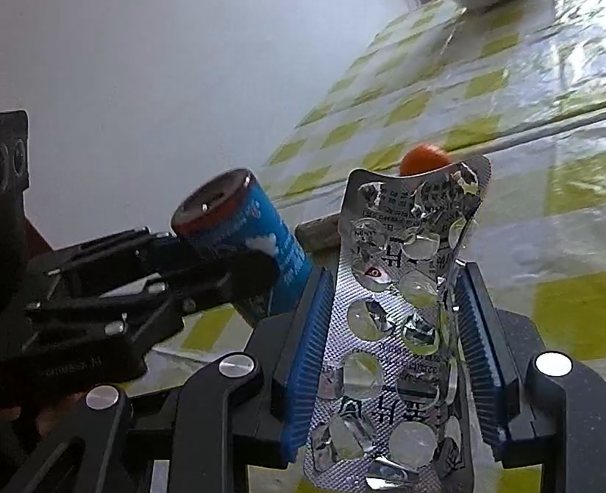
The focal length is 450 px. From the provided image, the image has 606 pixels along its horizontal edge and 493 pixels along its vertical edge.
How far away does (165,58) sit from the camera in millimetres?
825

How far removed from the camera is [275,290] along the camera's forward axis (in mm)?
196

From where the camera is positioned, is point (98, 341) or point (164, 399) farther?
point (98, 341)

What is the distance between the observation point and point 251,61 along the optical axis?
0.972 metres

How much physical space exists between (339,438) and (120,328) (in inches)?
3.16

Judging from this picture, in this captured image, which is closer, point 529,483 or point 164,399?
point 164,399

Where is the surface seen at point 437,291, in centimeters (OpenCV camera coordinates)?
(3.6, 1.3, 12.0)

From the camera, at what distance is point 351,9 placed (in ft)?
4.023

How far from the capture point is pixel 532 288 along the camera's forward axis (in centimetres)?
23.1

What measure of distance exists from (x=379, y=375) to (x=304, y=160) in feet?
1.754

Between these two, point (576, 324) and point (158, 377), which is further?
point (158, 377)

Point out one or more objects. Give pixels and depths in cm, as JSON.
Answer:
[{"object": "empty silver blister pack", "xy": [404, 322], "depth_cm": 11.8}]

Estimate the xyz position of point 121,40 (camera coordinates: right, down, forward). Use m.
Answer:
(-0.368, -0.374, 0.761)

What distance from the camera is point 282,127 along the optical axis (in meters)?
1.021

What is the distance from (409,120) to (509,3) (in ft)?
1.171

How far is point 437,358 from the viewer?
0.110 metres

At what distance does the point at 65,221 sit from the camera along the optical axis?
692 millimetres

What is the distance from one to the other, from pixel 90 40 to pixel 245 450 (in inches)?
33.74
